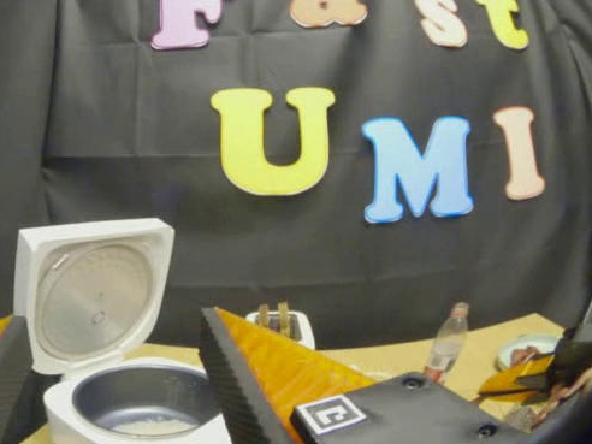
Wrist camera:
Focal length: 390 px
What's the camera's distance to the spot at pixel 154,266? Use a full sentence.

The camera's distance to the spot at pixel 154,266 comes out to 0.52 m.

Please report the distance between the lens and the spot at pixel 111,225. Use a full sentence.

The camera sees the spot at pixel 111,225 at a depth of 0.43 m.

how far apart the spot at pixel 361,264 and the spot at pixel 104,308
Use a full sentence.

Between the spot at pixel 361,264 and the spot at pixel 104,308, the distance is 0.73 m.

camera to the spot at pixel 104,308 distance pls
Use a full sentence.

The camera's distance to the spot at pixel 104,308 comes out to 0.45 m.

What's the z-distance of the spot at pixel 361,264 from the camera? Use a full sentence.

The spot at pixel 361,264 appears at a camera distance of 1.04 m.

